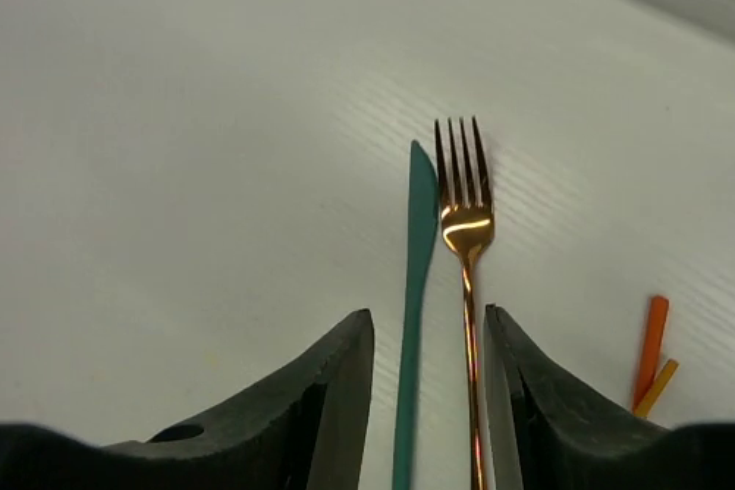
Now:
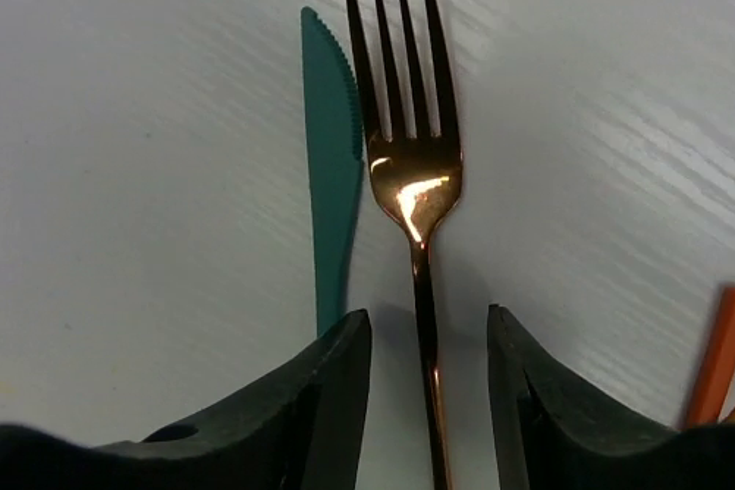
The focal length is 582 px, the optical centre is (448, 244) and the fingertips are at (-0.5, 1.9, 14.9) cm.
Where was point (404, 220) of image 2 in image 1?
[458, 251]
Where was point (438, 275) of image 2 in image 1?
[477, 288]
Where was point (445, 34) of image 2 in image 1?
[485, 153]
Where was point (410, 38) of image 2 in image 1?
[466, 155]
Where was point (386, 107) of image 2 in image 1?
[453, 191]
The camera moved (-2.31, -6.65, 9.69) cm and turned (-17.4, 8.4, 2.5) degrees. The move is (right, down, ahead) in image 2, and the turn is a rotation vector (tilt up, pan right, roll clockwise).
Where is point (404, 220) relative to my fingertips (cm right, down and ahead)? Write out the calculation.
In image 1: (458, 251)
Lens distortion: small
Without the rotation = (458, 251) rotated by (17.4, -8.4, -2.5) degrees = (366, 70)
Disparity in y = 70 − 220 = -150 px
Pixels from centre = 70 − 244 = -174 px
Depth = (focal length × move down − pixels from centre × move ahead) / disparity = (582 × (-6.65) − (-174) × 9.69) / (-150) = (-3870.3 − (-1686.06)) / (-150) = -2184.24 / (-150) = 14.6 cm
Right of the camera = (x − centre x) × depth / focal length = (404 − 448) × 14.6 / 582 = -1.1 cm
Down from the camera = (y − centre y) × depth / focal length = (220 − 244) × 14.6 / 582 = -0.6 cm
From the fingertips = (right, down, depth) − fingertips = (-1.1, -0.6, 14.6) − (-0.5, 1.9, 14.9) = (-0.6, -2.5, -0.3) cm
Between the fingers? no
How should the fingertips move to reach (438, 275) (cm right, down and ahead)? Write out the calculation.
In image 1: (477, 288)
Lens distortion: small
Without the rotation = (477, 288) rotated by (17.4, -8.4, -2.5) degrees = (388, 109)
Disparity in y = 109 − 275 = -166 px
Pixels from centre = 109 − 244 = -135 px
Depth = (focal length × move down − pixels from centre × move ahead) / disparity = (582 × (-6.65) − (-135) × 9.69) / (-166) = (-3870.3 − (-1308.15)) / (-166) = -2562.15 / (-166) = 15.4 cm
Right of the camera = (x − centre x) × depth / focal length = (438 − 448) × 15.4 / 582 = -0.3 cm
Down from the camera = (y − centre y) × depth / focal length = (275 − 244) × 15.4 / 582 = 0.8 cm
From the fingertips = (right, down, depth) − fingertips = (-0.3, 0.8, 15.4) − (-0.5, 1.9, 14.9) = (0.2, -1.1, 0.5) cm
Between the fingers? maybe
